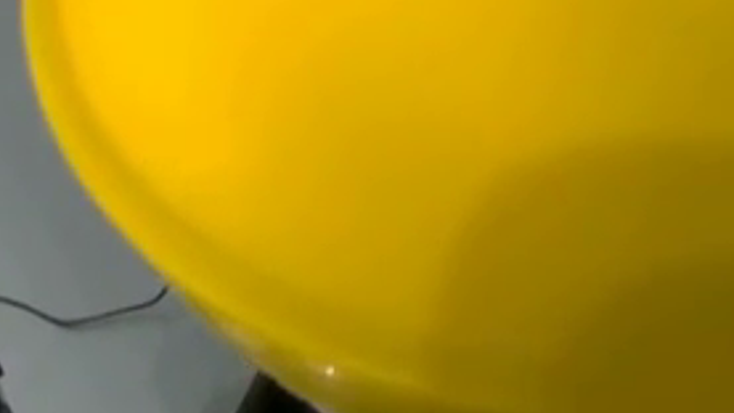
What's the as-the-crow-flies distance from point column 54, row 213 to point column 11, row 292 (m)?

Roughly 0.152m.

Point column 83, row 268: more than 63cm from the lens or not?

Yes

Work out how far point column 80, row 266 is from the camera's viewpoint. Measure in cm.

145.7cm.

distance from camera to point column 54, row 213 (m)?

1.521m, roughly.

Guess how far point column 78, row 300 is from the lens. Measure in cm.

Somewhere near 142.3cm.

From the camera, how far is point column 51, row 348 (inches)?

Roughly 54.2in.

